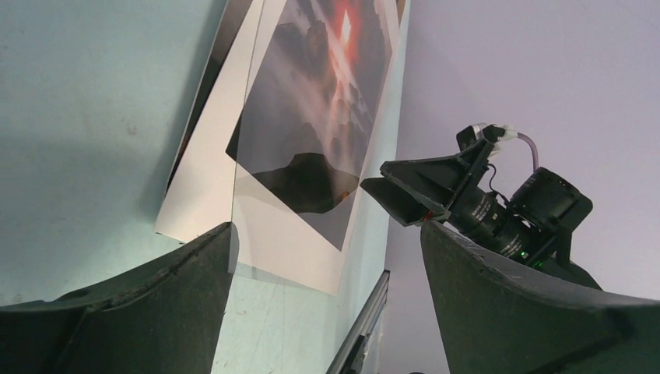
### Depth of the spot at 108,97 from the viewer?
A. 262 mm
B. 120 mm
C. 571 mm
B. 120 mm

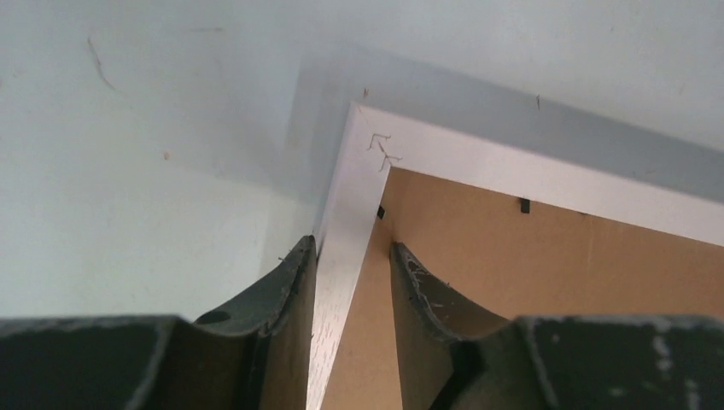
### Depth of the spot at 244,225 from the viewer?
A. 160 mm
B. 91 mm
A. 160 mm

